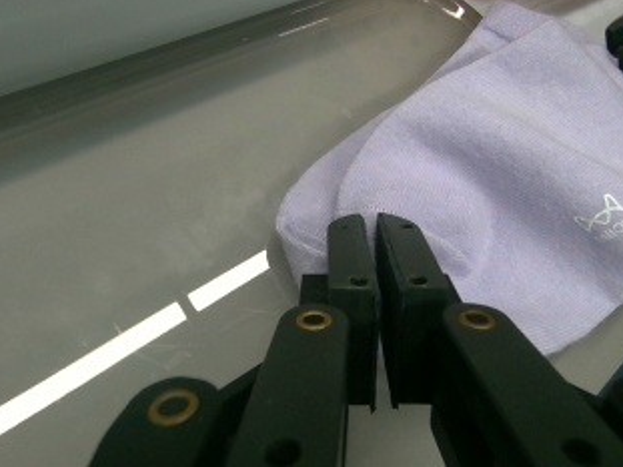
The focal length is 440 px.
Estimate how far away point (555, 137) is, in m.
0.126
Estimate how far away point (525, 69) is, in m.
0.142
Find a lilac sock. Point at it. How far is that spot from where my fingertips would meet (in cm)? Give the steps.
Where the fingertips would meet: pixel (362, 255), depth: about 11.4 cm
Lilac sock: pixel (521, 167), depth: about 11.4 cm
Forward = object depth - fingertip depth = 11.4 - 11.4 = 0.0 cm
Right of the fingertips: about 4.2 cm
Down from the fingertips: about -2.3 cm
Total distance = sqrt(forward^2 + right^2 + down^2) = sqrt(0.0^2 + 4.2^2 + (-2.3)^2) = 4.8 cm
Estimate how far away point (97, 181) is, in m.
0.124
